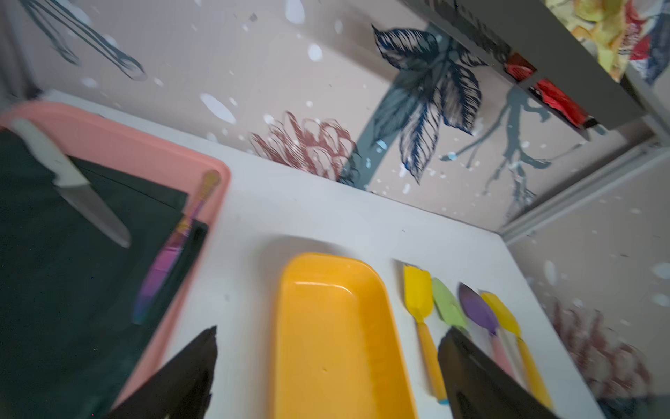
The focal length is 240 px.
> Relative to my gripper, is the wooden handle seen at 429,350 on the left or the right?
right
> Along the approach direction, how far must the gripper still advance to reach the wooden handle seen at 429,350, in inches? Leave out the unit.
6.8
